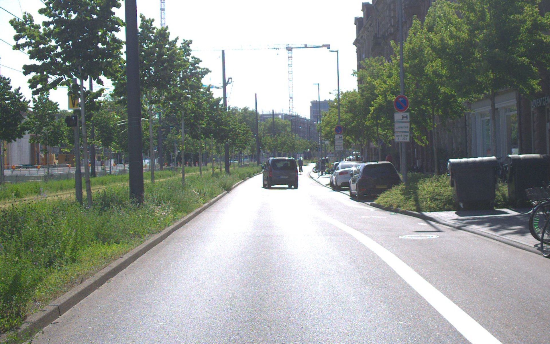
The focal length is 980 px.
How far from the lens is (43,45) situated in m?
19.3

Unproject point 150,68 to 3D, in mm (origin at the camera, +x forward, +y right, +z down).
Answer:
(28130, -3511, -2844)

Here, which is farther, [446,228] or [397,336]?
[446,228]

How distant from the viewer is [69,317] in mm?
9583

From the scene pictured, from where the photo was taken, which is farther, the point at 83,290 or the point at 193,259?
the point at 193,259

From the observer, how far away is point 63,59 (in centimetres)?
1854

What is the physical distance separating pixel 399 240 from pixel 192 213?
9078 mm

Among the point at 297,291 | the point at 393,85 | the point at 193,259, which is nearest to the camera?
the point at 297,291

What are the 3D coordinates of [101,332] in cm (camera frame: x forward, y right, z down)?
(877, -153, 146)

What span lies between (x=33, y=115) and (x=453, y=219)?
29414mm

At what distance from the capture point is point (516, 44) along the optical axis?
2779cm

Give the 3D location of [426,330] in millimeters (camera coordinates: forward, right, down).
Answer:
(9015, 1413, 1474)

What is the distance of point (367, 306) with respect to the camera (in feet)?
34.1

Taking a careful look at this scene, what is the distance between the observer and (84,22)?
18.4 meters

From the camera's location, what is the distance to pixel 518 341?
8.39 m

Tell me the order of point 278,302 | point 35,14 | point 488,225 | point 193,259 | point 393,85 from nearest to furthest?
point 278,302 → point 193,259 → point 35,14 → point 488,225 → point 393,85

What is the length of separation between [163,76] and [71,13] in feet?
28.7

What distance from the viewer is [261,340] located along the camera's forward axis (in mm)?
8576

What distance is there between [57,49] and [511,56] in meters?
12.6

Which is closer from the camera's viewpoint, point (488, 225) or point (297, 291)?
point (297, 291)

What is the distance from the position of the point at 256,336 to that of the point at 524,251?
8743 mm

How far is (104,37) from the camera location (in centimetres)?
1885

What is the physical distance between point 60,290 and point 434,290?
14.1 ft
